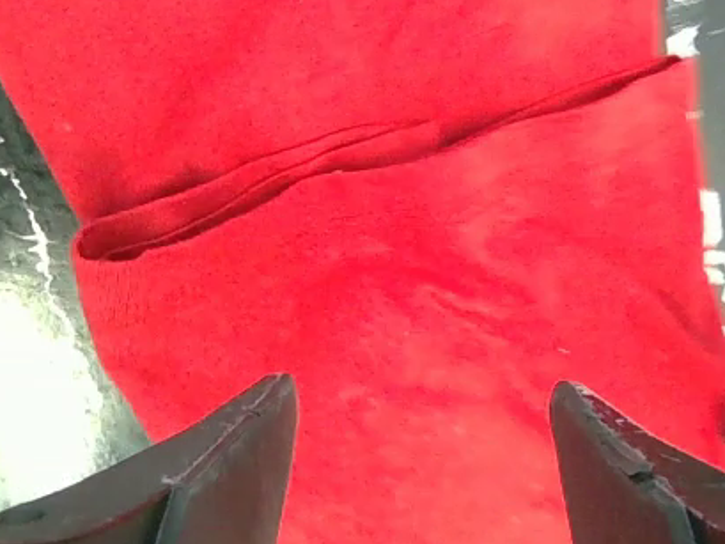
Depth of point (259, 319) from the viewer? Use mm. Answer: Depth: 238 mm.
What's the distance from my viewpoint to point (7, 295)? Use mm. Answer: It's about 239 mm away.
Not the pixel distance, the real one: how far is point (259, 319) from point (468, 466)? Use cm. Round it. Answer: The distance is about 10 cm.
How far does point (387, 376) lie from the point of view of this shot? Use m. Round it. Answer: Approximately 0.25 m.
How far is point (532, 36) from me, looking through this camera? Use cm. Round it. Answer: Around 26 cm.
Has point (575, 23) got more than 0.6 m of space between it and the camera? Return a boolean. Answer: False
